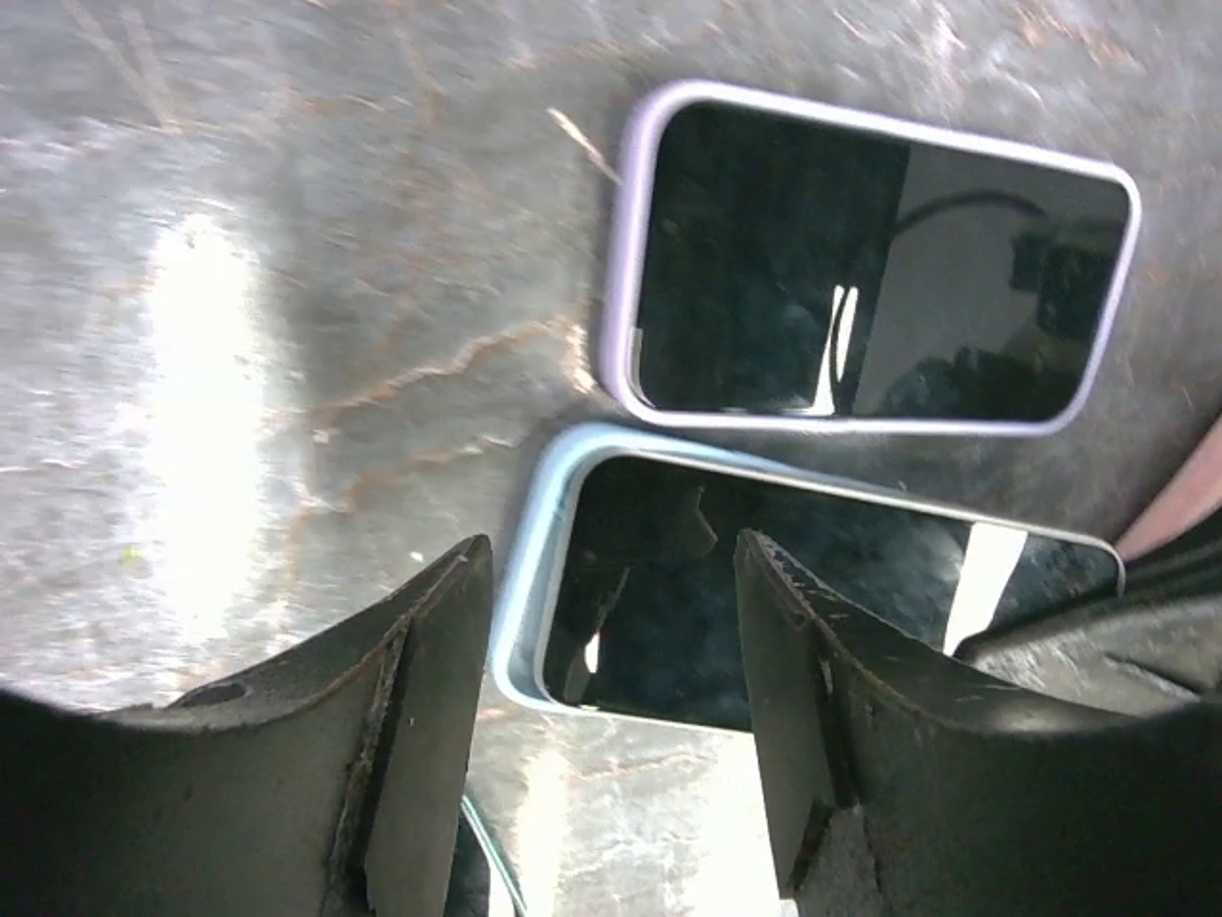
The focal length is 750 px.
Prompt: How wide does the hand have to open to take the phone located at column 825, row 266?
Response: About 3.0 in

